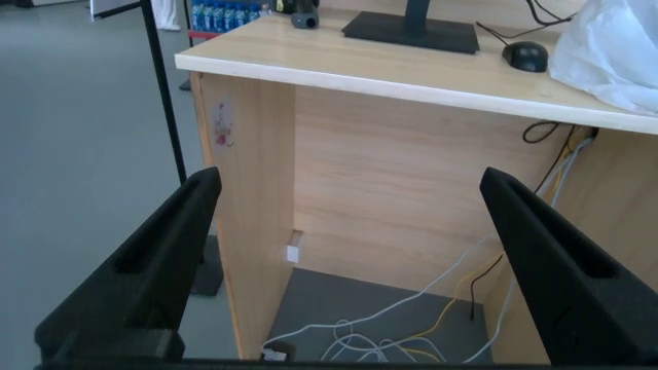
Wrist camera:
Distance of point (146, 126) from the lens? Answer: Depth: 2.064 meters.
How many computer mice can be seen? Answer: Just one
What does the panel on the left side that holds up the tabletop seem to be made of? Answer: Light-coloured wood
I'd like the distance from the camera to the desk @ (391, 195). Answer: The depth is 1.038 meters.
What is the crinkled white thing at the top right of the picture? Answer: It is a white plastic bag.
